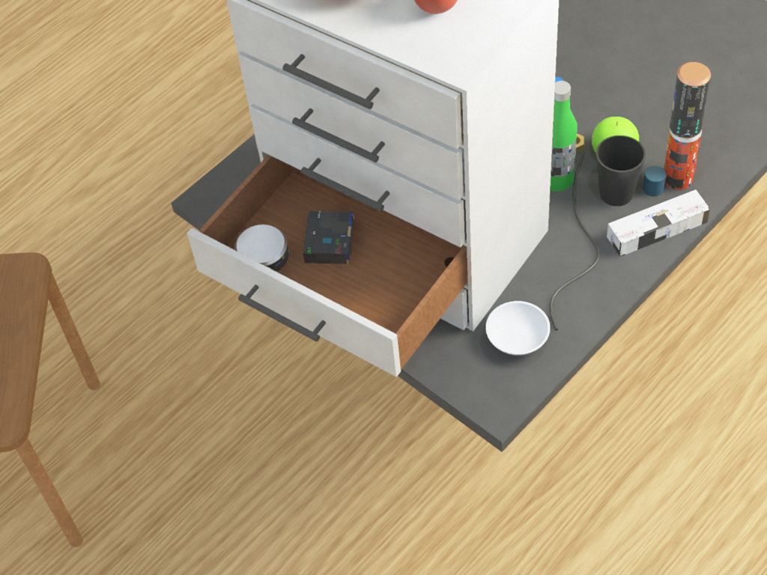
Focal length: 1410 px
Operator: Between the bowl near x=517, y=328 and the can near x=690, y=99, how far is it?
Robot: around 0.46 m
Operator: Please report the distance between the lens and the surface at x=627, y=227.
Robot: around 2.38 m
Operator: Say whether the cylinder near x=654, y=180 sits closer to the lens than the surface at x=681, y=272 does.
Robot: yep
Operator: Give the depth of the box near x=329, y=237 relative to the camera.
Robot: around 2.27 m
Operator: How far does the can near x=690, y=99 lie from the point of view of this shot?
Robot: around 2.28 m
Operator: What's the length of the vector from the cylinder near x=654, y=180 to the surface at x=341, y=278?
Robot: around 0.59 m
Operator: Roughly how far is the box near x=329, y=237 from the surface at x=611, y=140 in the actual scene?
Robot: around 0.53 m
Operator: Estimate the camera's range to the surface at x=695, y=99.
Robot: around 2.28 m
